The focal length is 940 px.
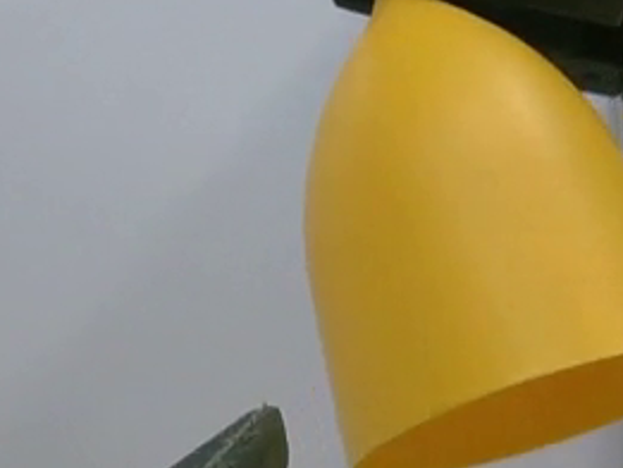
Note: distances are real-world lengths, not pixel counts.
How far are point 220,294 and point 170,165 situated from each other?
3.86 inches

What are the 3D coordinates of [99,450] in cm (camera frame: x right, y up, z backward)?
(-14.1, -14.7, -65.6)

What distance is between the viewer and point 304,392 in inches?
28.77

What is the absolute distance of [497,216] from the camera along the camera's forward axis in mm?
172

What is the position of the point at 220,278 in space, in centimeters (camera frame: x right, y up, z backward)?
(-6.3, -3.3, -70.3)

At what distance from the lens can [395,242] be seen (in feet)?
0.597

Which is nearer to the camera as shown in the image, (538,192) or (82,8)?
(538,192)

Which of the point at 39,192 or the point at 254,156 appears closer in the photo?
the point at 39,192

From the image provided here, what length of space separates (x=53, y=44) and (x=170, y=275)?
0.169 m

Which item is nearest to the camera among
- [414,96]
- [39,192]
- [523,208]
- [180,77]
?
[523,208]

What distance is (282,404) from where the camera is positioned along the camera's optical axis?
28.38 inches

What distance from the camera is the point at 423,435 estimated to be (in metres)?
0.177

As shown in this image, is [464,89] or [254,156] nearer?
[464,89]

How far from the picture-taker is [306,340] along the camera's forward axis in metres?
0.734

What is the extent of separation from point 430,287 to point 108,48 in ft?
1.776

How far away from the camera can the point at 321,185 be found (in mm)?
207

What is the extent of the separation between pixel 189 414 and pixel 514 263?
0.548 metres

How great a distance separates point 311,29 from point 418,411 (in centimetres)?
61.0

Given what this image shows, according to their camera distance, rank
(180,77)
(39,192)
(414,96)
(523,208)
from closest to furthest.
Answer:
(523,208), (414,96), (39,192), (180,77)

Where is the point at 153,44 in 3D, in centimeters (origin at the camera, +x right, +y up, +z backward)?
(-10.6, 13.1, -69.1)

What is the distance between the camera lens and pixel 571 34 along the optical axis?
0.227 m

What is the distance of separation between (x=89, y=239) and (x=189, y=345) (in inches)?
3.95

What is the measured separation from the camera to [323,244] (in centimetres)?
20.0
